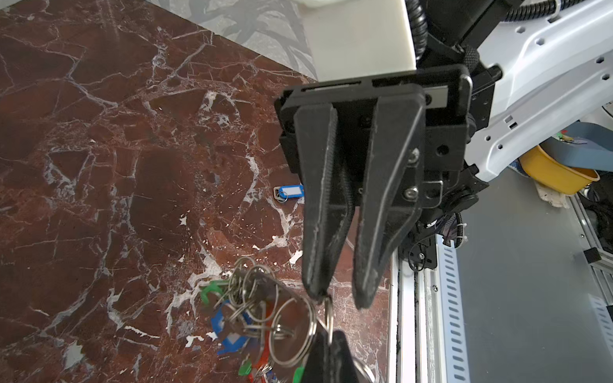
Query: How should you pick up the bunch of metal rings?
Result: Pinch one ring gently and lift slowly.
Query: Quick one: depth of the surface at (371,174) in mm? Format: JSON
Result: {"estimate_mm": 102}
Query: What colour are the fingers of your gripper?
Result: They are dark grey.
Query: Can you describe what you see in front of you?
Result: My dark gripper fingers are pointing down over a reddish-brown, marble-patterned surface with pale veins. Near the fingertips there is a blurry cluster of metal rings with some colourful pieces, and a small blue and white item lies further away. On the right there are white metal structures, a grey floor, and yellow and blue-grey containers.
